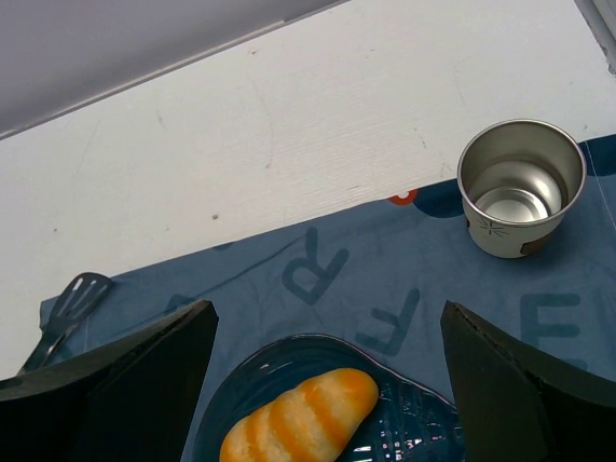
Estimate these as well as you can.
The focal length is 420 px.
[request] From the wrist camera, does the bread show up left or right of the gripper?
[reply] Left.
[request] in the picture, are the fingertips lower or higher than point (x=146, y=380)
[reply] Higher.
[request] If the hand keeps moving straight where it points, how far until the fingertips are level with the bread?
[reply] 19 millimetres.
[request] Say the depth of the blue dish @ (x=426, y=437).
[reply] 294 millimetres.
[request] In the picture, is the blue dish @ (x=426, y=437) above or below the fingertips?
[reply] Below.
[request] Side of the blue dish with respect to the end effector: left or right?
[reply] Right.
